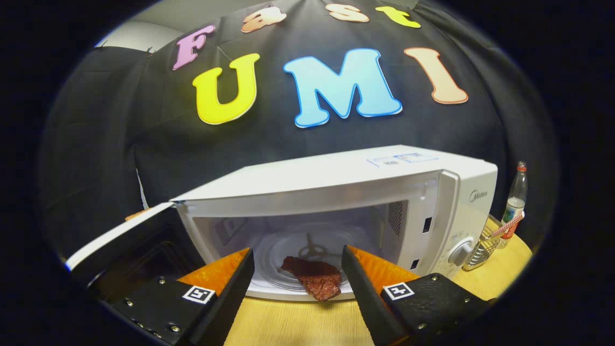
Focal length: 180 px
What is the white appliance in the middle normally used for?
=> Heating food
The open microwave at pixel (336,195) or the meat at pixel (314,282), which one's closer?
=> Comparing how far the meat at pixel (314,282) and the open microwave at pixel (336,195) are from the camera, the nearer is the open microwave.
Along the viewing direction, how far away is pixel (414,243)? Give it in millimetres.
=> The depth of pixel (414,243) is 161 millimeters.
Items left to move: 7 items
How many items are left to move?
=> There are 7 items left to move.
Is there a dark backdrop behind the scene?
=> Yes, there is.
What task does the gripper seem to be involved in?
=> It seems to be moving a reddish-brown, meat-like item into or out of a microwave.
